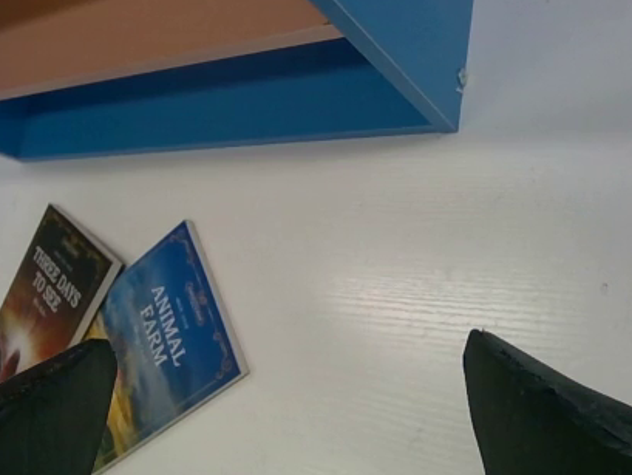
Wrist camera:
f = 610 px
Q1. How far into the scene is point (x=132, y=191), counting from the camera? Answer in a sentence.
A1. From the lens, point (x=132, y=191) is about 56.2 cm away.

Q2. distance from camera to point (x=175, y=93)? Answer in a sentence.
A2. Point (x=175, y=93) appears at a camera distance of 54.8 cm.

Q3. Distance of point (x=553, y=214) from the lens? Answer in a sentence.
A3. Point (x=553, y=214) has a depth from the camera of 35.4 cm.

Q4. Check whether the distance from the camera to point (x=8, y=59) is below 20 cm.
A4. Nope

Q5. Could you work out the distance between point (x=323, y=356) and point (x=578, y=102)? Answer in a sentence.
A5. The direct distance between point (x=323, y=356) and point (x=578, y=102) works out to 22.5 cm.

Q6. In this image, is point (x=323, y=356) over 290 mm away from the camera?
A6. Yep

